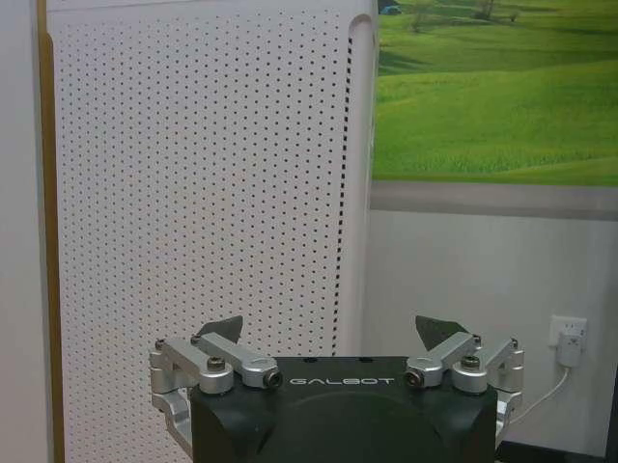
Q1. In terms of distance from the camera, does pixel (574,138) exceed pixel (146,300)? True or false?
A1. True.

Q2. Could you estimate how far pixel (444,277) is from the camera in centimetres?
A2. About 105.3 centimeters.

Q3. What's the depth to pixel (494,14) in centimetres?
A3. About 95.6 centimeters.

